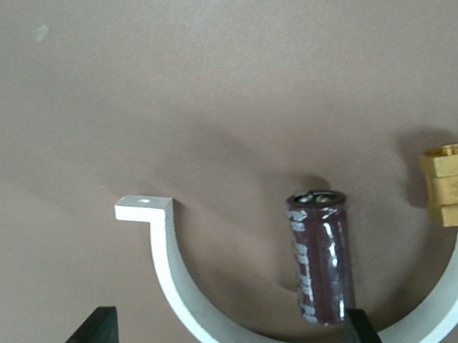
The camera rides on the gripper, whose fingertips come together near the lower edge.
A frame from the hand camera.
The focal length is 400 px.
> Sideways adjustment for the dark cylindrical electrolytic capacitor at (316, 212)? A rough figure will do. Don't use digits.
Four centimetres to the right.
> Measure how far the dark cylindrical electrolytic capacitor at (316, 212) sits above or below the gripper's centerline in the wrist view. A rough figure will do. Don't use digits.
Five centimetres up.
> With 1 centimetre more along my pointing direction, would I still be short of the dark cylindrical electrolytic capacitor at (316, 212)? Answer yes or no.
Yes.
